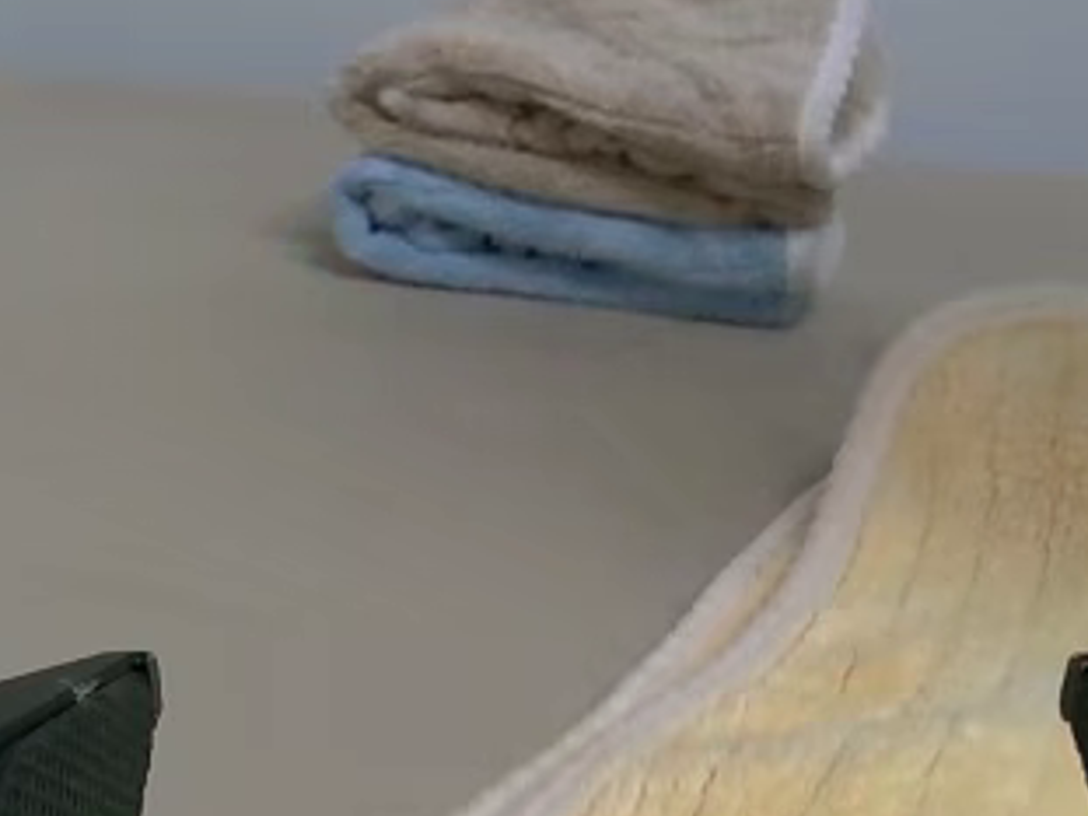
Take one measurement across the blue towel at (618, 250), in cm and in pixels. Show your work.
True size ~ 14.5 cm
Edge pixels: (334, 210), (819, 280)
Apparent size = sqrt((819 - 334)**2 + (280 - 210)**2) = 490 px
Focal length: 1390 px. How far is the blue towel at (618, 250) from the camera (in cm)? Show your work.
Depth = focal length * true size / apparent size = 1390 * 14.5 / 490 = 41.1 cm
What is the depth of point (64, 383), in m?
0.341
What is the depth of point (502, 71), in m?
0.389
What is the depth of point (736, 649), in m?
0.233
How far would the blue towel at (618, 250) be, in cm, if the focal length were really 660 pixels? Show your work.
Depth = focal length * true size / apparent size = 660 * 14.5 / 490 = 19.5 cm
